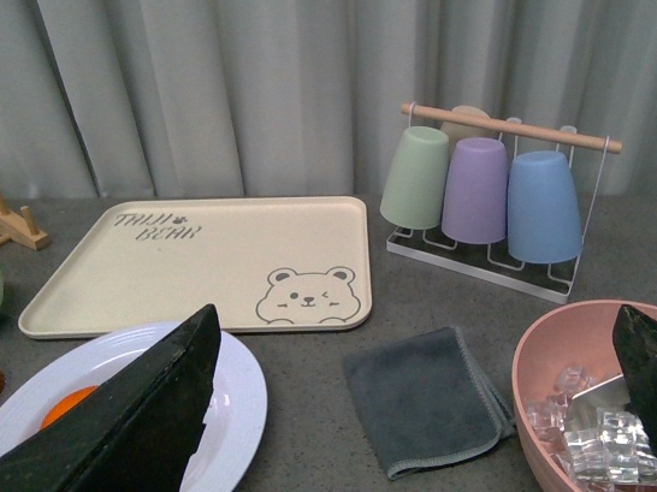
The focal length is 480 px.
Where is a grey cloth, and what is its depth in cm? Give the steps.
Position in the image: (430, 408)
Opposite edges: (360, 420), (490, 384)
Size in the image = √((490 − 360)² + (420 − 384)²) = 135 px
Real size ≈ 12.1 cm
Depth = focal length × real size / size in the image = 480 × 12.1 / 135 = 43.0 cm
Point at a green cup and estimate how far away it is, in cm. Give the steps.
Position in the image: (413, 191)
Opposite edges: (408, 227), (422, 126)
Size in the image = √((422 − 408)² + (227 − 126)²) = 102 px
Real size ≈ 12.3 cm
Depth = focal length × real size / size in the image = 480 × 12.3 / 102 = 57.9 cm
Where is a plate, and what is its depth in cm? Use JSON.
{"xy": [235, 419], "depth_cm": 38.7}
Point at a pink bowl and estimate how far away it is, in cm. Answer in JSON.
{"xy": [572, 336], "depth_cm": 40.4}
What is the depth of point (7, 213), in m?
0.654
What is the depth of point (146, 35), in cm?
62.5
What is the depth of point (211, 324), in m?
0.096
